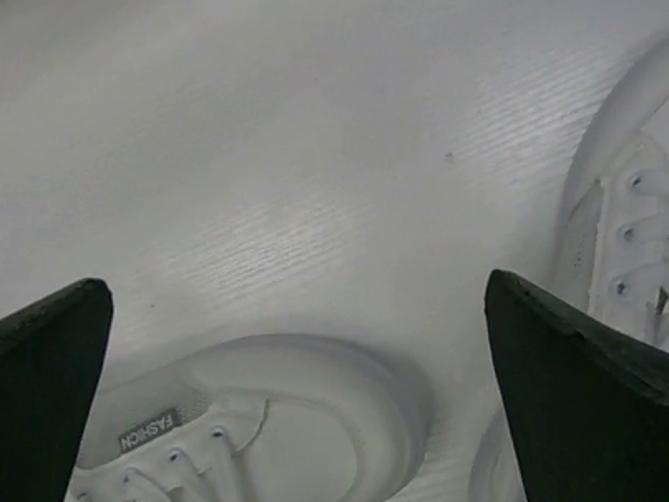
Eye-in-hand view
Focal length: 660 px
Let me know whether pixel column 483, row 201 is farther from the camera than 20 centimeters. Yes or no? Yes
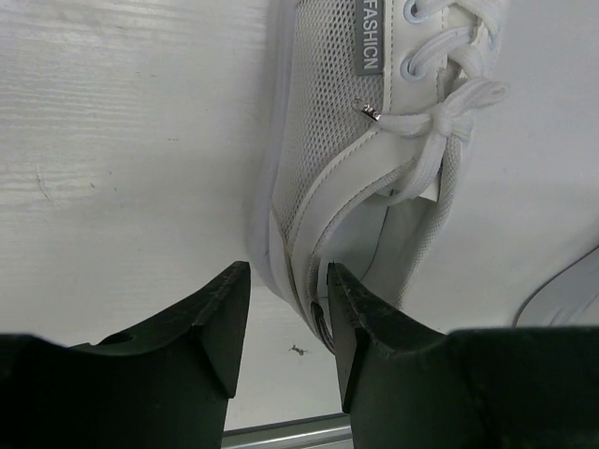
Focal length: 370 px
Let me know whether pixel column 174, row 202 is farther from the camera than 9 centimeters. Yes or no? Yes
